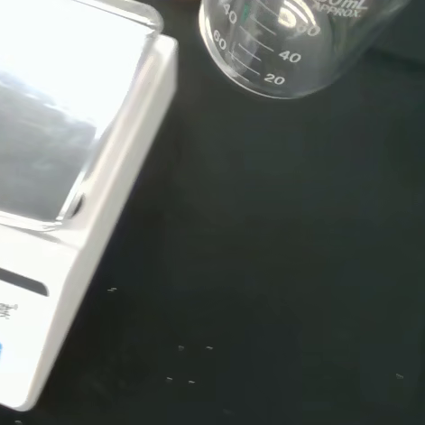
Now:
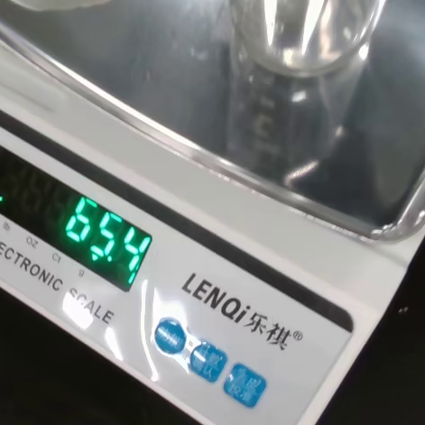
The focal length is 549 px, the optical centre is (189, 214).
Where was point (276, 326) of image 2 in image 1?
[0, 304]
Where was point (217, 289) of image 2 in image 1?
out of view
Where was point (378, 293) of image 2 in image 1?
[60, 267]
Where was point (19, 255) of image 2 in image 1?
out of view
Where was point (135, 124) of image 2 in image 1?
out of view
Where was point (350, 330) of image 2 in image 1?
[47, 295]
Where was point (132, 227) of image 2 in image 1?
out of view
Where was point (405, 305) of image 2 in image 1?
[113, 286]
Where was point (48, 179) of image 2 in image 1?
out of view
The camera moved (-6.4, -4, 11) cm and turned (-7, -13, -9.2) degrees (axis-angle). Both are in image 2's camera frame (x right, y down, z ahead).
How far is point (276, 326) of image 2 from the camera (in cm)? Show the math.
In image 1: (0, 304)
Lens distortion: small
Corrected for the turn = (0, 304) rotated by (7, 13, 9.2) degrees = (126, 214)
Disparity in x = 126 - 276 = -150 px
Pixels from centre = 126 - 189 = -63 px
Depth = (focal length * move right - pixels from centre * move ahead) / disparity = (549 * (-6.4) - (-63) * 11) / (-150) = (-3513.6 - (-693)) / (-150) = -2820.6 / (-150) = 18.8 cm
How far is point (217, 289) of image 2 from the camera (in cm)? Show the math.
In image 1: out of view, so can't triangulate
Estimated depth ≈ 19.8 cm
